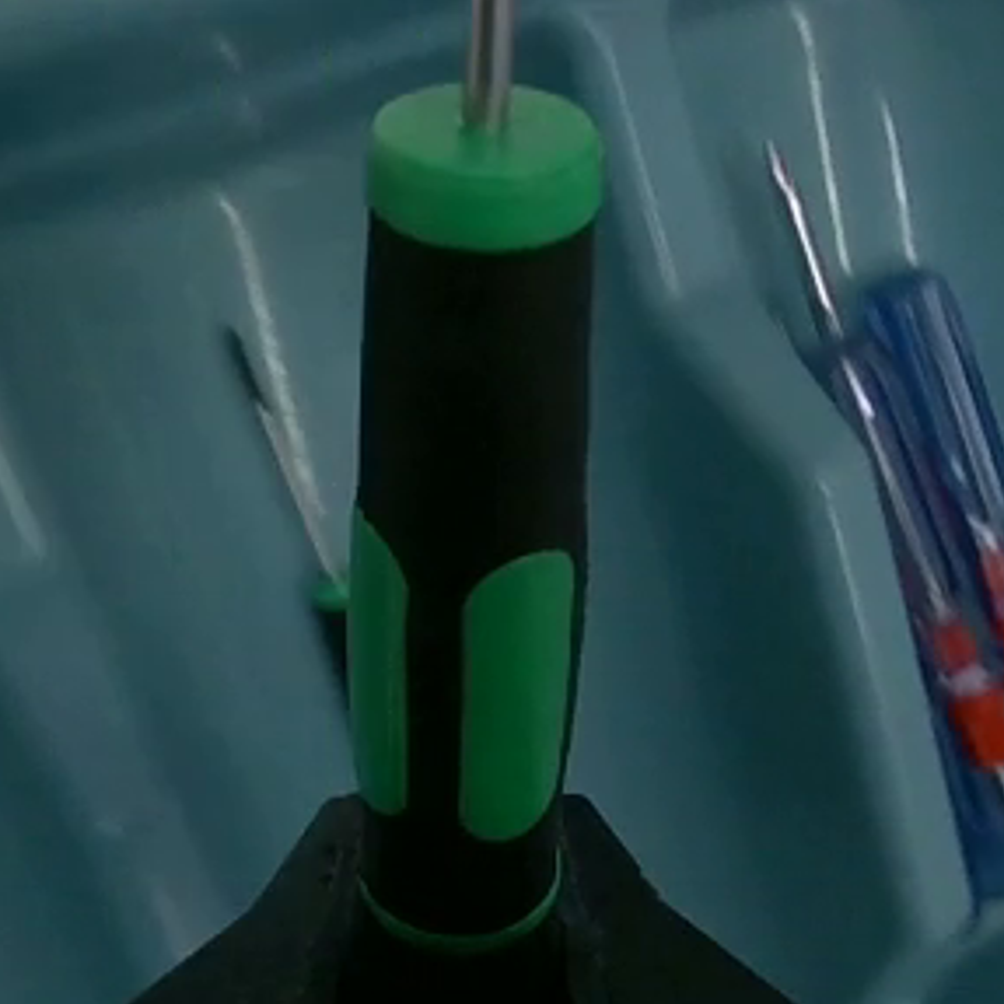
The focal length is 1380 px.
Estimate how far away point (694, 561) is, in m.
0.24
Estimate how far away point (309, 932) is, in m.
0.10
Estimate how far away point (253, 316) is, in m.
0.24
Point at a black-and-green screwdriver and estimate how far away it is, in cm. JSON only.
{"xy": [481, 162], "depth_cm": 7.6}
